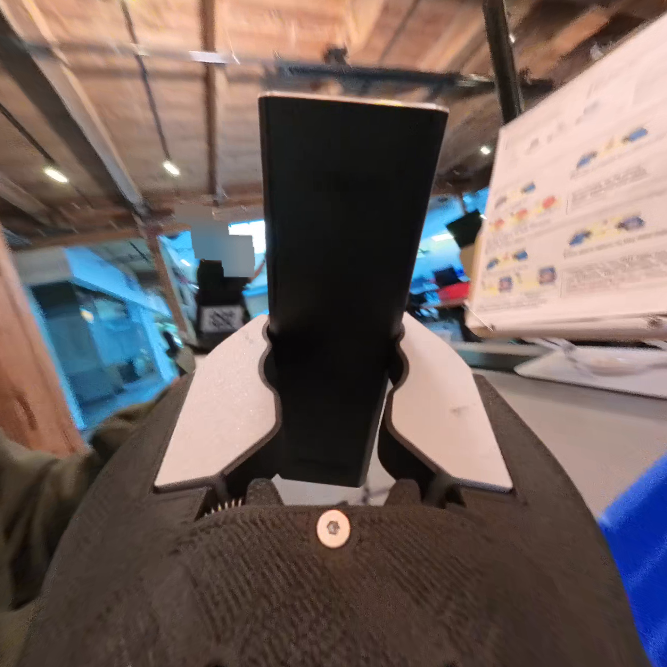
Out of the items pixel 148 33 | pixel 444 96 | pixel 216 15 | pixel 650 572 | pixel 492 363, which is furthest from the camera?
pixel 444 96

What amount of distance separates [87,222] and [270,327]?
19.648 ft

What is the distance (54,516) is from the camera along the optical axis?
0.28 m

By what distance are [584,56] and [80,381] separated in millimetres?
8968

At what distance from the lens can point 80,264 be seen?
467.0 centimetres

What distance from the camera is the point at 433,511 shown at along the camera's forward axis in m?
0.05

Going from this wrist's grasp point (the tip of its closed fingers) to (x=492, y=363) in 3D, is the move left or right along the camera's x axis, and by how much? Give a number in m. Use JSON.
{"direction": "right", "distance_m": 0.346}

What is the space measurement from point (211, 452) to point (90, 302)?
255.19 inches

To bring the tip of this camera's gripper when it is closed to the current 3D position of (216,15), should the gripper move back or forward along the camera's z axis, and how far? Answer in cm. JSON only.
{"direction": "forward", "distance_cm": 195.4}

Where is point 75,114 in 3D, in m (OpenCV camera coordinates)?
(-2.346, -1.989, 2.545)

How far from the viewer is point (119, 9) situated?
2.08 meters

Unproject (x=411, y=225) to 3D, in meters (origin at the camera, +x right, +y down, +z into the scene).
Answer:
(0.024, -0.033, 0.085)

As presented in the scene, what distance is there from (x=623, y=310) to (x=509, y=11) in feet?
15.28

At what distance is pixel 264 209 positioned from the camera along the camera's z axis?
0.286 ft

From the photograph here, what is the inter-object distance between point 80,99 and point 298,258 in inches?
149.28

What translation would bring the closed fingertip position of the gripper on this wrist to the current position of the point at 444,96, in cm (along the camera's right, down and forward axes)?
(162.7, -347.8, 397.0)

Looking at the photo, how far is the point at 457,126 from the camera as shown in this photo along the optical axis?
4.77m

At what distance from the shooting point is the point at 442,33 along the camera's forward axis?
3.07 metres

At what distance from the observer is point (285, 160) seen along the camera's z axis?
0.08 metres

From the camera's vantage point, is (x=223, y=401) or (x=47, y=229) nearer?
(x=223, y=401)

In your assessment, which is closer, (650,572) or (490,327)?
(650,572)

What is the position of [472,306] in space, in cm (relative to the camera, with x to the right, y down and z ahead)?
(26.3, -5.0, 53.0)

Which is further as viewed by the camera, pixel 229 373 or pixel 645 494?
pixel 645 494

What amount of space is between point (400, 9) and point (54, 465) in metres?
4.13

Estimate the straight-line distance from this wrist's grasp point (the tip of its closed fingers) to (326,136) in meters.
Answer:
0.08

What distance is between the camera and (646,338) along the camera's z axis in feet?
1.04

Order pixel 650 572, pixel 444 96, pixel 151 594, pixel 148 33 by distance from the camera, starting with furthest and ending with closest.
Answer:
pixel 444 96 > pixel 148 33 > pixel 650 572 > pixel 151 594
